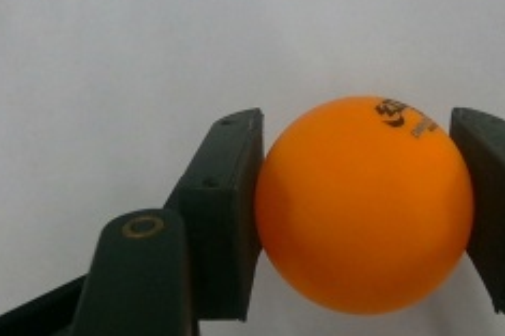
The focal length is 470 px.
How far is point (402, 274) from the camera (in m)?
0.08
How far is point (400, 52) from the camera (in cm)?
13.6
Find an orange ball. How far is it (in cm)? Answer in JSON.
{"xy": [364, 194], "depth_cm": 8.1}
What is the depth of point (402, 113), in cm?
9.1
